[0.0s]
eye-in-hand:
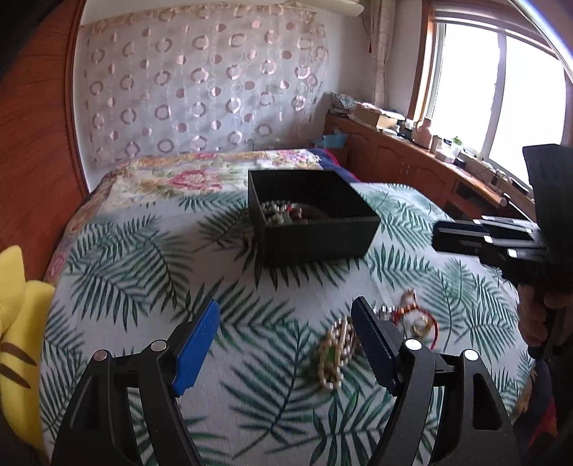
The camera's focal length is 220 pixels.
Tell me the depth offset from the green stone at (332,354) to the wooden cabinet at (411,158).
1.110 m
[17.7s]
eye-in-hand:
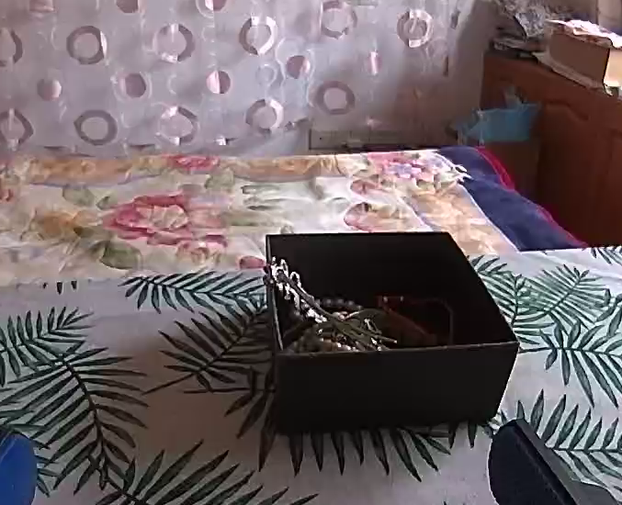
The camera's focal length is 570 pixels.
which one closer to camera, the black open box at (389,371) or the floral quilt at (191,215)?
the black open box
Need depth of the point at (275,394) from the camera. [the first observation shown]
0.133 m
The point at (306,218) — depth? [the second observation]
1.223 m
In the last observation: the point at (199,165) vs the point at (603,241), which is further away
the point at (603,241)
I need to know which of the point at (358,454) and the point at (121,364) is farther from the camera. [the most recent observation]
the point at (121,364)
